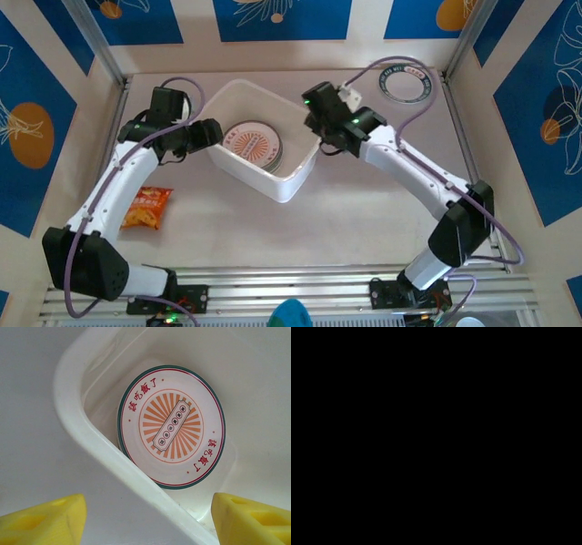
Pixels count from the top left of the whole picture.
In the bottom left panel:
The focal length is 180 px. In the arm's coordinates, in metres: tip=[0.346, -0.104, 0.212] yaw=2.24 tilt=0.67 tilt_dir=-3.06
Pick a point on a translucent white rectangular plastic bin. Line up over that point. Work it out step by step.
Translucent white rectangular plastic bin: at (105, 450)
Spot straight below the gripper: (137, 495)
Gap right in the picture ≈ -0.020 m
Gap up in the picture ≈ 0.027 m
Picture right, in the arm's axes = (cos(yaw), sin(yaw)) = (cos(2.24), sin(2.24)) = (-0.620, 0.784)
Picture up, in the arm's axes = (-sin(yaw), cos(yaw)) = (-0.784, -0.620)
Move = gap right * picture right + gap up * picture up = -0.020 * (-0.620, 0.784) + 0.027 * (-0.784, -0.620) = (-0.009, -0.032) m
Goal = tip + move = (0.346, -0.104) + (-0.009, -0.032) = (0.337, -0.136) m
Length of the move = sqrt((-0.009)^2 + (-0.032)^2) = 0.033 m
Already lined up (within 0.02 m)? 0.033 >= 0.02, so no
